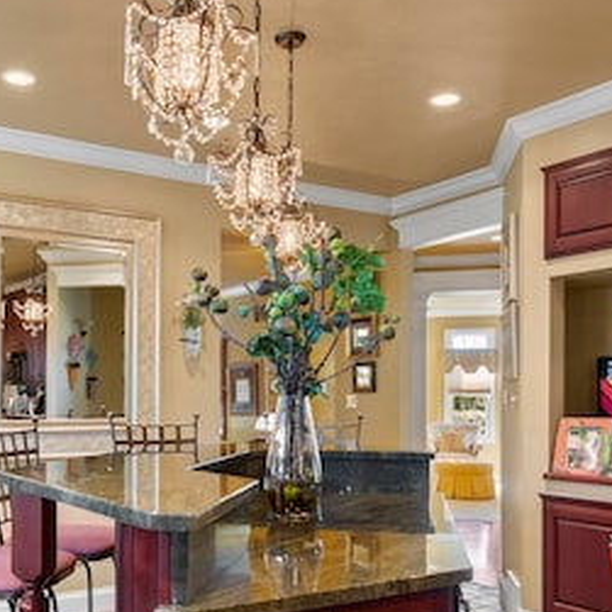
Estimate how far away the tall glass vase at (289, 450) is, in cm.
212.3
